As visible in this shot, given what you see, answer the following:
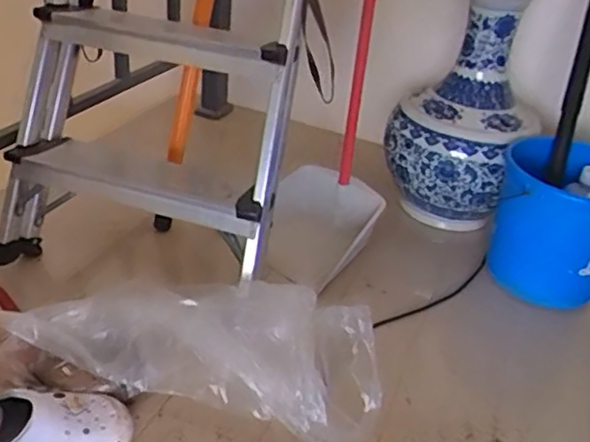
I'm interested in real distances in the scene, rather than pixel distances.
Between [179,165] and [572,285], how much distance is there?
743mm

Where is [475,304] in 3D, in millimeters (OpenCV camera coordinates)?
(341, 157, 1173)

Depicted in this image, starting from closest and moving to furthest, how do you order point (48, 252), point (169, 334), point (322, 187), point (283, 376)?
point (283, 376)
point (169, 334)
point (48, 252)
point (322, 187)

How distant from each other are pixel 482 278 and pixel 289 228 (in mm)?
401

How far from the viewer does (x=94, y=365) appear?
81.4cm

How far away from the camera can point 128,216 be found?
125.3cm

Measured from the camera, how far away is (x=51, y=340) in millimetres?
819

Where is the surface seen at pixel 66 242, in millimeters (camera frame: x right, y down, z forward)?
(-455, 42, 1224)

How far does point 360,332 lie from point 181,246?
0.54 metres

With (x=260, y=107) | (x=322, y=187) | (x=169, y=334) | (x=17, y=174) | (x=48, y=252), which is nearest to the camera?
(x=169, y=334)

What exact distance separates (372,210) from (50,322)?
2.098ft

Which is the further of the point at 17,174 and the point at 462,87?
the point at 462,87

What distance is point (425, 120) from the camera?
4.027 ft

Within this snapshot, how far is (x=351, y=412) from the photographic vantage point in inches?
35.43

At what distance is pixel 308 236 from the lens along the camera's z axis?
126.6 centimetres

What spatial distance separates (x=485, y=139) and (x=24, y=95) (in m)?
0.82

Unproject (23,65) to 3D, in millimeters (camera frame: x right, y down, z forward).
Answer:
(-448, -256, 1009)

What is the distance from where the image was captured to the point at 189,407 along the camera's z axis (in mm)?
869

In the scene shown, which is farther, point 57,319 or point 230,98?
point 230,98

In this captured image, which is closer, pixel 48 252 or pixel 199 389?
pixel 199 389

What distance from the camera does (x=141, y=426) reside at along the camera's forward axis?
0.85 metres

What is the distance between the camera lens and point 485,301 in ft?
3.82

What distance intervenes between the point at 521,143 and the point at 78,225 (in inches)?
32.90
